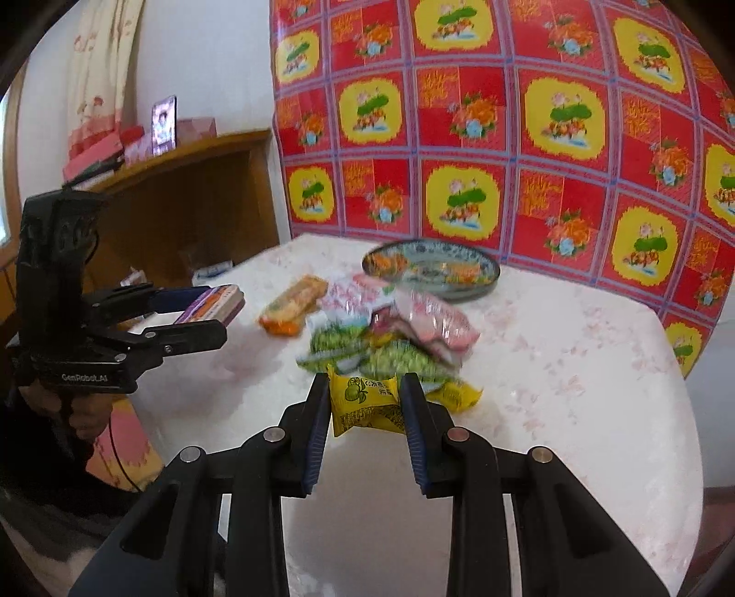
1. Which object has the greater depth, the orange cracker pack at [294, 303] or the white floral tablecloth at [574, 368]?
That would be the orange cracker pack.
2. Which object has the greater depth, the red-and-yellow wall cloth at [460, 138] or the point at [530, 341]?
That would be the red-and-yellow wall cloth at [460, 138].
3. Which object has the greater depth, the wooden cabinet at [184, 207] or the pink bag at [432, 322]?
That would be the wooden cabinet.
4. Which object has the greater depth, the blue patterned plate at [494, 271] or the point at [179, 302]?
That would be the blue patterned plate at [494, 271].
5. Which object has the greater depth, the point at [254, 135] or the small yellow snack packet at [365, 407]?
That would be the point at [254, 135].
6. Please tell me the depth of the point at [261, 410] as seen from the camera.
Depth: 7.4 inches.
